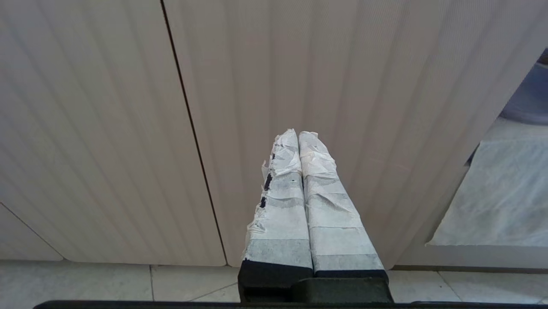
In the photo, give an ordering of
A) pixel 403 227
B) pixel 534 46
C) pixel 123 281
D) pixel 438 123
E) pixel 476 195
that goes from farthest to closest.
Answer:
pixel 123 281 → pixel 403 227 → pixel 476 195 → pixel 438 123 → pixel 534 46

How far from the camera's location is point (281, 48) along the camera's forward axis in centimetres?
30.7

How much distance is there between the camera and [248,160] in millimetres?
427

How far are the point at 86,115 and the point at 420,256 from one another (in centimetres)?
73.9

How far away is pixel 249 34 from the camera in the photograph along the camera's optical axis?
0.973 ft

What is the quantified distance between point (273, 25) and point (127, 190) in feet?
1.232

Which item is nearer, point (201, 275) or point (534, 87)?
point (534, 87)

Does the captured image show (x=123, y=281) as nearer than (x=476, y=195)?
No

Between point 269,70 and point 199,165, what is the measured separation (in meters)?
0.195

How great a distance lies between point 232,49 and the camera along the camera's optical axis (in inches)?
12.12

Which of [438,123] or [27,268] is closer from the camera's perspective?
[438,123]

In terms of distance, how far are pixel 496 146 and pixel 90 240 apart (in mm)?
806

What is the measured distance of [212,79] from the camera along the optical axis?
33.3cm

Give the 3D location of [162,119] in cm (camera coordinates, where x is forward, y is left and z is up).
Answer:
(37.5, 15.5, 5.2)

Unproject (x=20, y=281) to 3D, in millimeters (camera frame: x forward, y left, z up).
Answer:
(698, 654, -315)

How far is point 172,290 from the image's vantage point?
687mm

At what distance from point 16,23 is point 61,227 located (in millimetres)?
441

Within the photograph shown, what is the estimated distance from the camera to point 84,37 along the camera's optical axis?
30.1cm

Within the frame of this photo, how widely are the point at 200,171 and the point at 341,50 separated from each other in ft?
0.903

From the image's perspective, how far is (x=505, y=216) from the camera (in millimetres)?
542

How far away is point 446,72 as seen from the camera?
0.323m

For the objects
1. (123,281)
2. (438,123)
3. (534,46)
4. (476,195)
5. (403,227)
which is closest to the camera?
(534,46)

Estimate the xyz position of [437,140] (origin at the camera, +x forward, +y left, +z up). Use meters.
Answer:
(0.395, -0.231, 0.026)
